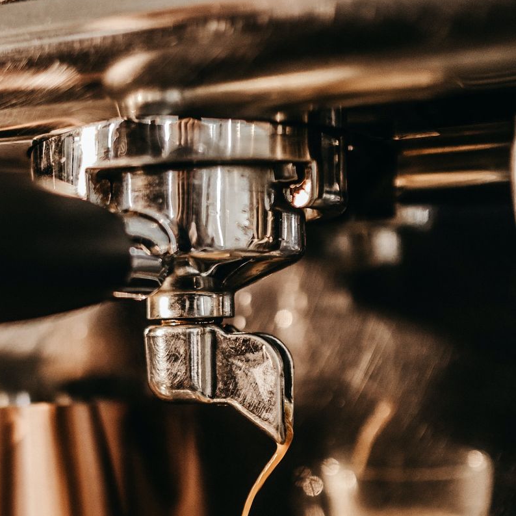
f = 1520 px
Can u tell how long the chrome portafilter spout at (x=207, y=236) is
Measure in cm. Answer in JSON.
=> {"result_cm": 8.9}
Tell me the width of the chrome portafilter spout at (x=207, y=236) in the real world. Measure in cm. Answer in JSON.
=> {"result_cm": 5.7}
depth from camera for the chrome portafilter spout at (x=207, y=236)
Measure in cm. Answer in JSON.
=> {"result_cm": 38.8}
